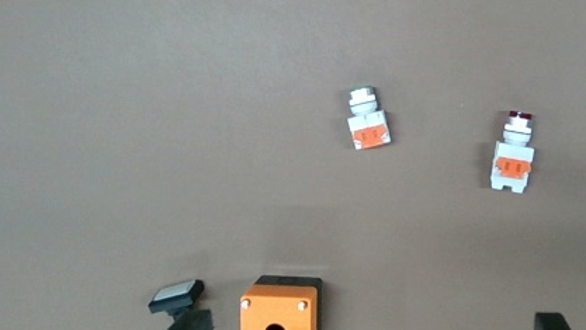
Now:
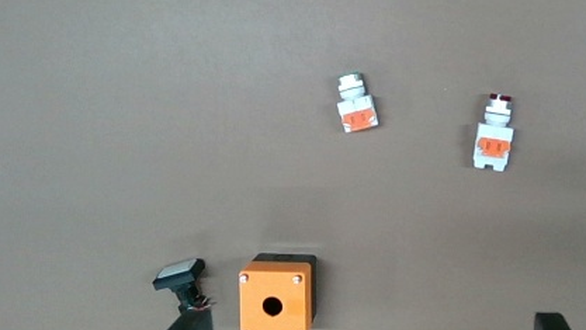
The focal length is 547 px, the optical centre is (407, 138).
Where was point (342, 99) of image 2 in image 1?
[352, 114]
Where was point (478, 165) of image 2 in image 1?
[496, 186]
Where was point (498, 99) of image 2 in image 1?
[518, 116]
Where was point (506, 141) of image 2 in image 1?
[526, 161]
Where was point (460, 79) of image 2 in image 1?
[478, 94]
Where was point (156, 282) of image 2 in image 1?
[152, 305]
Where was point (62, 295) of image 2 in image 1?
[52, 316]
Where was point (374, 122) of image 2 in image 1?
[386, 139]
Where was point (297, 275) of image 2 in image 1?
[302, 301]
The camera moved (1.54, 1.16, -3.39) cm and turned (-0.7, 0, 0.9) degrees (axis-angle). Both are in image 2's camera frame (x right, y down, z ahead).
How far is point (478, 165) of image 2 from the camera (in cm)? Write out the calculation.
Match in image 1: (496, 186)
Lens distortion: small
With the camera's turn undone = (496, 186) rotated by (0.7, 0, -0.9) degrees = (497, 178)
Shift in x = 497 - 478 = 19 px
Pixels from centre = 497 - 407 = 90 px
Depth = (focal length * move right - pixels from centre * move ahead) / shift = (547 * 1.54 - 90 * (-3.39)) / 19 = (842.38 - (-305.1)) / 19 = 1147.48 / 19 = 60.4 cm
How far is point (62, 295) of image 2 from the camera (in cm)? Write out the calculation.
Match in image 1: (52, 316)
Lens distortion: small
With the camera's turn undone = (52, 316) rotated by (0.7, 0, -0.9) degrees = (56, 314)
Shift in y = 314 - 295 = 19 px
Pixels from centre = 314 - 138 = 176 px
Depth = (focal length * move down - pixels from centre * move ahead) / shift = (547 * 1.16 - 176 * (-3.39)) / 19 = (634.52 - (-596.64)) / 19 = 1231.16 / 19 = 64.8 cm
